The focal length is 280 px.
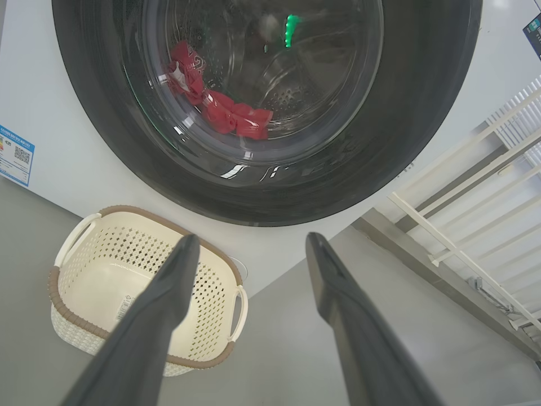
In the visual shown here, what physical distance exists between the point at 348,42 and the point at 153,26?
26.6cm

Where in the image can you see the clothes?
(223, 115)

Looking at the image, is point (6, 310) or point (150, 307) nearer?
point (150, 307)

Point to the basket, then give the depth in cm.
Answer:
(117, 248), 53.5 cm

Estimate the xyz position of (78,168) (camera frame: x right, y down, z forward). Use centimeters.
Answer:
(-34.4, -6.3, 47.1)

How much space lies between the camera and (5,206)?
0.484 meters

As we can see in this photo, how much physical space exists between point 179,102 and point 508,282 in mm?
2447

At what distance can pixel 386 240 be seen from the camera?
162.5cm

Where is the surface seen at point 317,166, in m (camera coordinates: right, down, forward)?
(0.070, -0.053, 0.421)

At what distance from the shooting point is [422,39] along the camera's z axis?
0.319 metres

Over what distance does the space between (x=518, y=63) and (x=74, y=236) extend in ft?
2.081

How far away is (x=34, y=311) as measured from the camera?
41.1 cm

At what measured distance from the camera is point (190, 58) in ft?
1.515

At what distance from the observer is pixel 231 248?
0.570 m

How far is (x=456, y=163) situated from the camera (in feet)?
5.055

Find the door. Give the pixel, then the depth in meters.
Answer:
(100, 123), 0.386 meters

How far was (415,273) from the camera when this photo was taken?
68.15 inches

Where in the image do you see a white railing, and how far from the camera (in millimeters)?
(484, 173), 1538 millimeters

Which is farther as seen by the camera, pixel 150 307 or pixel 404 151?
pixel 404 151

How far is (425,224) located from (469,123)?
1504 millimetres

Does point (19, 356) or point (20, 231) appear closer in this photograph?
point (19, 356)
